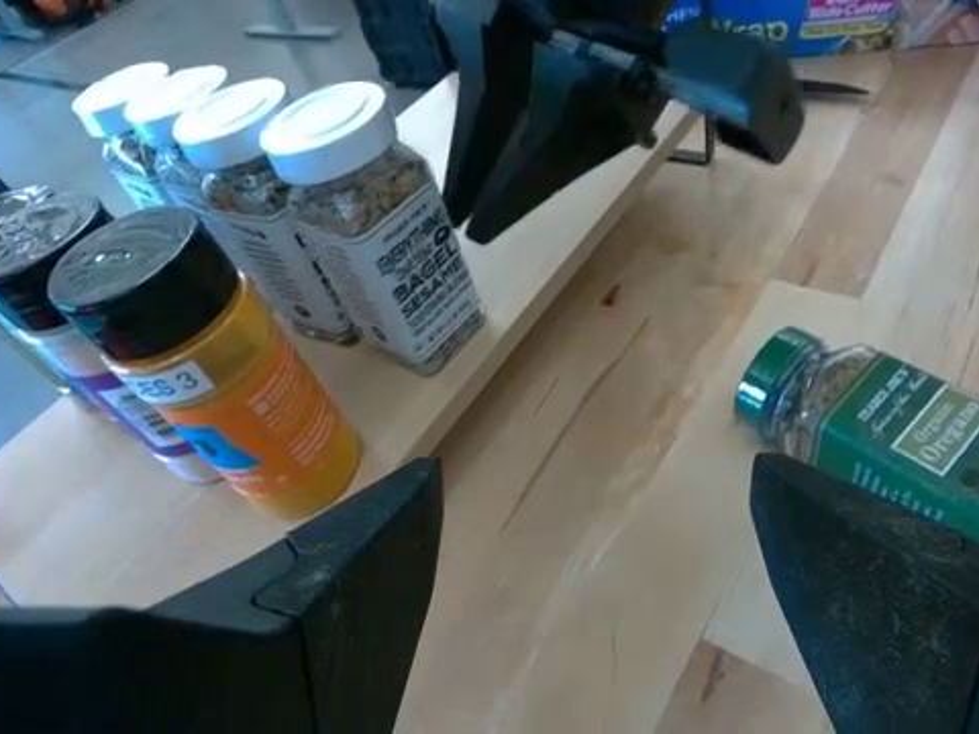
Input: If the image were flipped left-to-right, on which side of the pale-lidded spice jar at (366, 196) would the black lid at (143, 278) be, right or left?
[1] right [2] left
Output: [1] right
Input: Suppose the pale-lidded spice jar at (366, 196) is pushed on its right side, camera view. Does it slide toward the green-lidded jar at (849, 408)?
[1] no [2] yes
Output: [1] no
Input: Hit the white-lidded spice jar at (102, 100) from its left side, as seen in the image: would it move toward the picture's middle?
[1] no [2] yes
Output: [2] yes
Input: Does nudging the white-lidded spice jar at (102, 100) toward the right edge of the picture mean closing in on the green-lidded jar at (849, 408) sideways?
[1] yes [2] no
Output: [1] yes
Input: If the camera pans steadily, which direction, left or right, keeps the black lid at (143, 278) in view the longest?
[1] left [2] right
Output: [1] left
